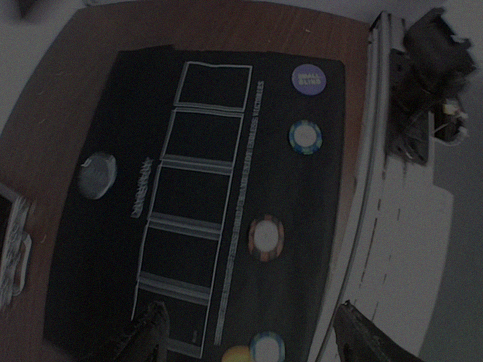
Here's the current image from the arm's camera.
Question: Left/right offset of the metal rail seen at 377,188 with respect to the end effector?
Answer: 16 cm right

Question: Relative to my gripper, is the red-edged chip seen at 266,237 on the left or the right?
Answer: right

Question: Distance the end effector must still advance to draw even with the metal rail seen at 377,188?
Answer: 20 cm

